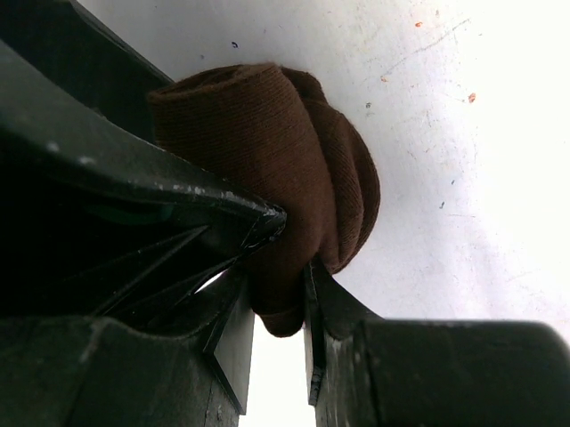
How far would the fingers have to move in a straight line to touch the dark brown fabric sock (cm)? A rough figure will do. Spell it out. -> seven centimetres
